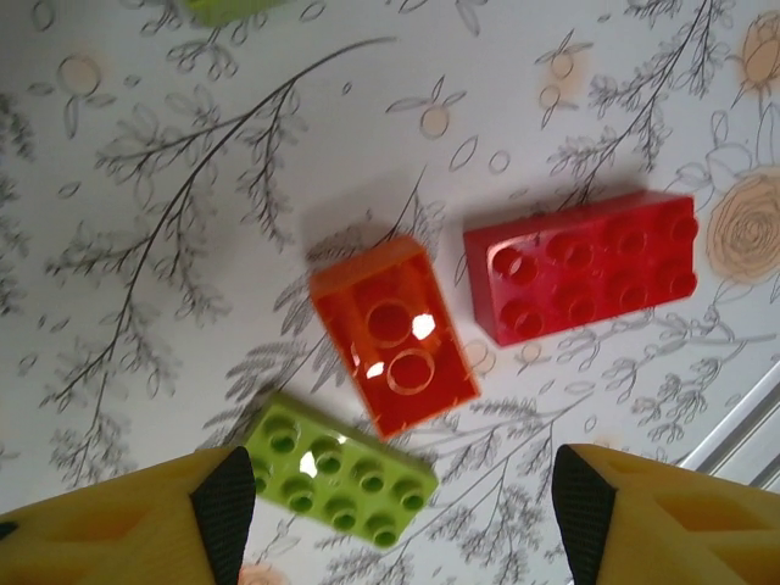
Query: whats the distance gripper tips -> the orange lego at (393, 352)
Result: About 1.5 inches.
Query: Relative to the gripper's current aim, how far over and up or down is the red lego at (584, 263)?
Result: 2.0 inches right and 0.9 inches up.
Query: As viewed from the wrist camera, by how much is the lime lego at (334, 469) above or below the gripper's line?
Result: 1.6 inches down relative to the gripper axis.
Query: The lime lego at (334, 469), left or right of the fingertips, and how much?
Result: For the lime lego at (334, 469): 0.8 inches left.
